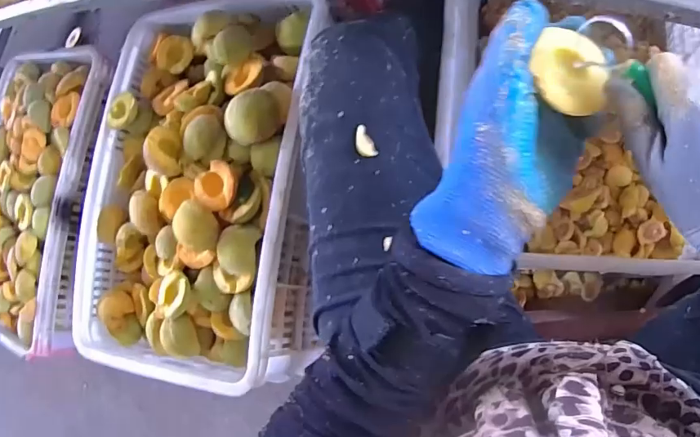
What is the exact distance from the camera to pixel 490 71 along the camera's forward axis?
0.245 m

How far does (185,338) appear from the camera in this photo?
2.069 feet

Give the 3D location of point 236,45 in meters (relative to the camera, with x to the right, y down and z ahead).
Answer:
(-0.163, -0.229, 0.641)

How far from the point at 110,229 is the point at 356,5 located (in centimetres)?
53.4

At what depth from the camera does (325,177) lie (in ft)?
1.449

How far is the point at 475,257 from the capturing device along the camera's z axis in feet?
0.835

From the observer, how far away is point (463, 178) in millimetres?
247

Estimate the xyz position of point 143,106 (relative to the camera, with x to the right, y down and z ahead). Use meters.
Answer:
(-0.330, -0.169, 0.724)

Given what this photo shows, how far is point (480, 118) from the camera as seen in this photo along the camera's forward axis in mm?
242

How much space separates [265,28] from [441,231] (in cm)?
52.6

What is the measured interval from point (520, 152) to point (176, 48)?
0.622 meters

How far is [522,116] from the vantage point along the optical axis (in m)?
0.242

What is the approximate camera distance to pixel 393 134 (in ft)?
1.432

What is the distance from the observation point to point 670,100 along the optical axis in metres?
0.220

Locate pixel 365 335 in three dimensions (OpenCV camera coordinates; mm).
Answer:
(7, 64, 272)
